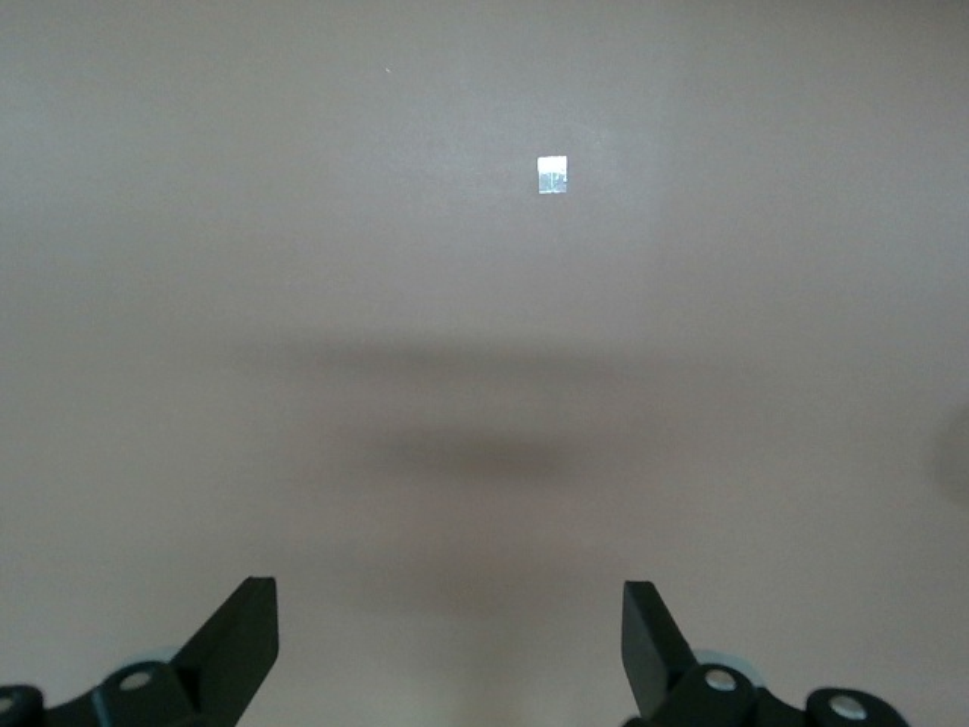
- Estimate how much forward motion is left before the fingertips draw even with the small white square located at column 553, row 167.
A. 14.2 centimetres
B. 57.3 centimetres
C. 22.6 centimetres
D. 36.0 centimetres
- D
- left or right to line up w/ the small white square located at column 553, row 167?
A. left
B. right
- B
